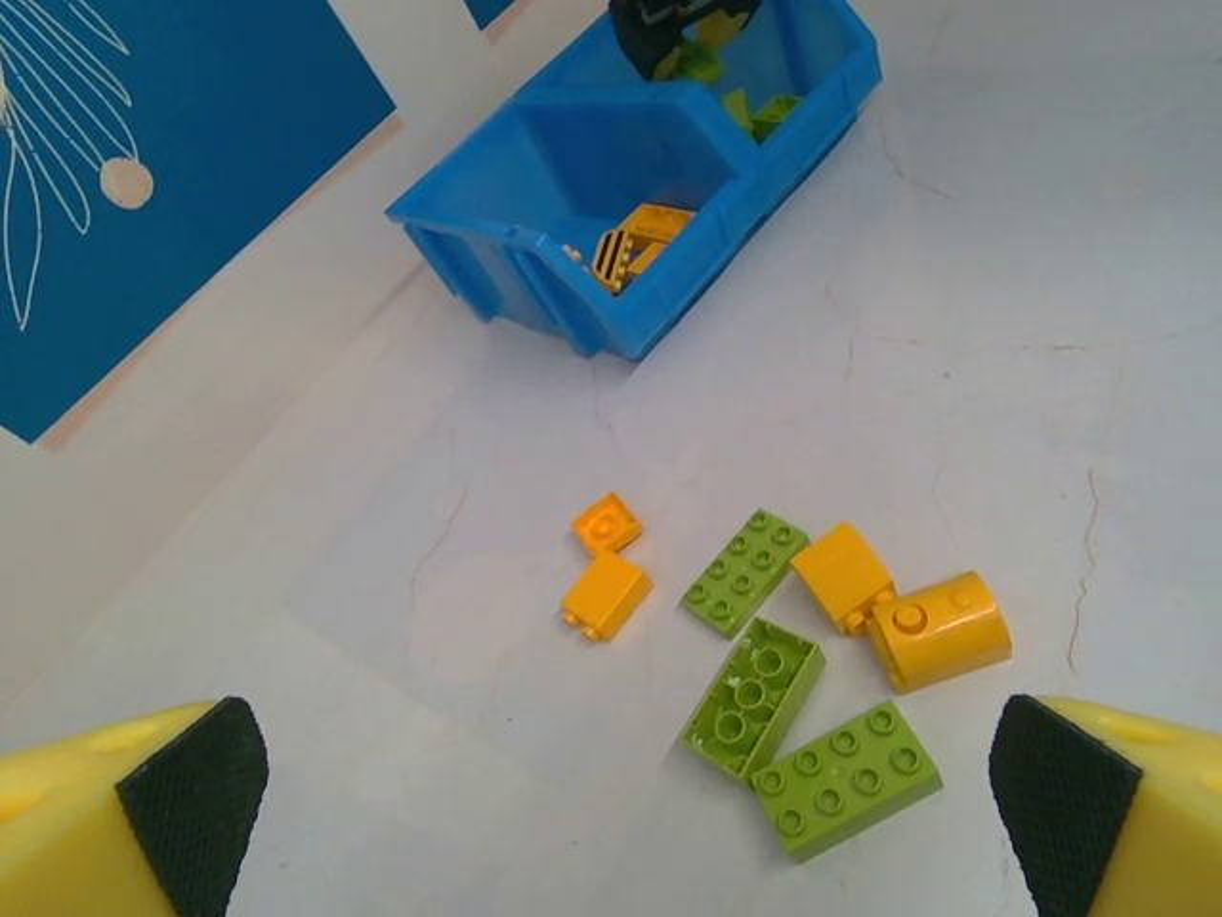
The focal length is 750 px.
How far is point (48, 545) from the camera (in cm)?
57.8
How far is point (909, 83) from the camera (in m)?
0.587
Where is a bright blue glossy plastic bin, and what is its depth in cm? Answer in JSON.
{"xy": [592, 142], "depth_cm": 57.9}
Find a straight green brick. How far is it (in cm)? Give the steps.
Pixel: (749, 568)
Endpoints: (705, 619), (787, 523)
Span in the image = sqrt((787 - 705)**2 + (619 - 523)**2) = 126 px
Actual span ~ 6.2 cm
Depth = focal length * actual span / span in the image = 750 * 6.2 / 126 = 36.9 cm
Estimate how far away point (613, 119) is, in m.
0.544
